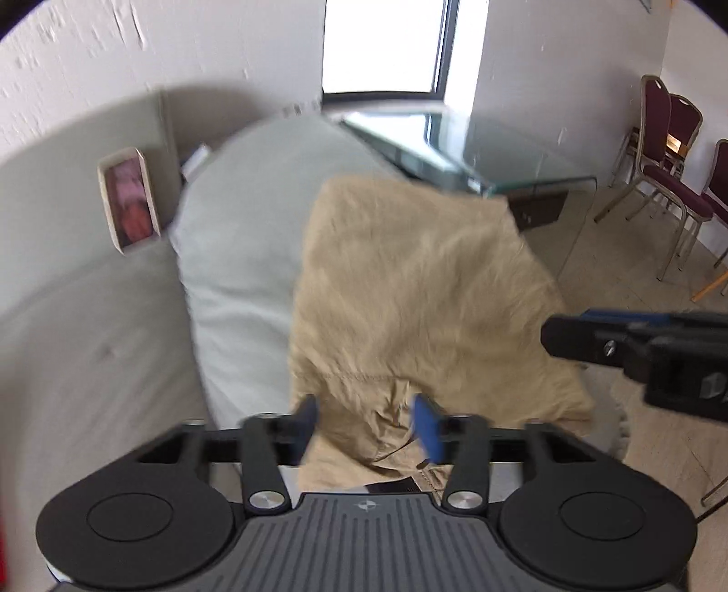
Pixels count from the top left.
Input: Are the camera and the sofa seat at (90, 355) separated by more than 5.5 inches? Yes or no?
Output: Yes.
Input: Pixel (315, 88) — depth?
Output: 24.9 inches.
Input: what depth is pixel (265, 332) at
Output: 10.6 inches.
Input: Give me the direct distance from pixel (248, 258) to pixel (230, 456).
Output: 10.3 inches.
Input: Does pixel (230, 456) lie beyond 7 inches of the camera? Yes or no?
Output: No.
Input: In this picture, how far from the camera is pixel (248, 258)?
Output: 12.3 inches.
Input: How much distance separates the camera from pixel (283, 280)?
Output: 11.4 inches.
